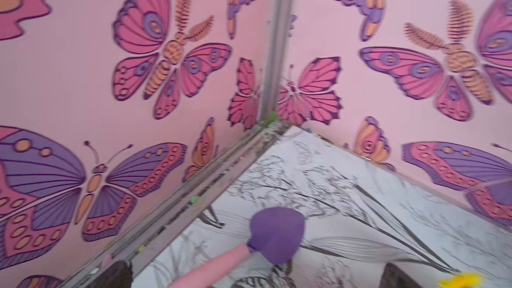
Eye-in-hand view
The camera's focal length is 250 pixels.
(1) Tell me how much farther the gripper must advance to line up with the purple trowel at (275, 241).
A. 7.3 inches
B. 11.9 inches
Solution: A.
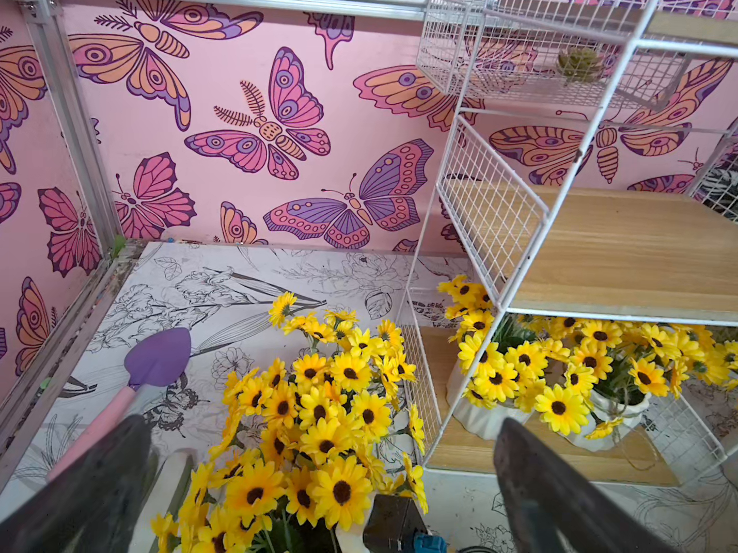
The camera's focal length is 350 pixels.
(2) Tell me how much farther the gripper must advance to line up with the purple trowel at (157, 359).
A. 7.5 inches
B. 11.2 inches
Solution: B.
